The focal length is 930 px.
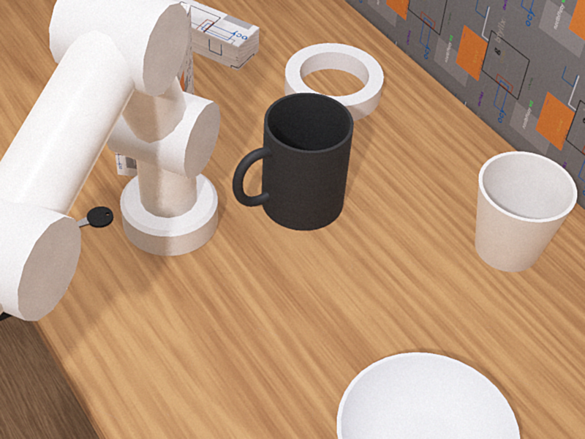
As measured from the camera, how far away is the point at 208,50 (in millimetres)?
1042

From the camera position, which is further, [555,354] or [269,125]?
[269,125]

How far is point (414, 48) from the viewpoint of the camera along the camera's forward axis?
1373mm

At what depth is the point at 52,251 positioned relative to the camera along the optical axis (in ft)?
1.841

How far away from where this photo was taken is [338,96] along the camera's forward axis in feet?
3.213

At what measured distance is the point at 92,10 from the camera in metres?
0.634

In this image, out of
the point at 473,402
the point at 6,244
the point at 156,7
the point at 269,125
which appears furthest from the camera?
the point at 269,125

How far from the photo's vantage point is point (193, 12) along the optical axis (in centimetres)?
104.8

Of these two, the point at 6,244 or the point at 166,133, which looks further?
the point at 166,133

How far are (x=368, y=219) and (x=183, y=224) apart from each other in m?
0.183

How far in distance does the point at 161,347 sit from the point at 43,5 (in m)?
0.515

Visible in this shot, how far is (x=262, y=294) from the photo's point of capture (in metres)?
0.829

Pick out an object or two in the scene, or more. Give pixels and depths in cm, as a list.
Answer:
- key (97, 217): 87.7 cm
- mug (299, 174): 82.7 cm
- cup (523, 197): 87.4 cm

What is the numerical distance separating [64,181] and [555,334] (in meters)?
0.458

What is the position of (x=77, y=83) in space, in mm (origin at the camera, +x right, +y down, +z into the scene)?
(-142, -89, 609)

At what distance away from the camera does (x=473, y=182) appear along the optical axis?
0.938 meters

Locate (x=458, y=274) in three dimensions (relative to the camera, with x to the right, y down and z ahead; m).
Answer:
(0.153, 0.050, 0.856)

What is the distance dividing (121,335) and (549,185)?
1.341 feet
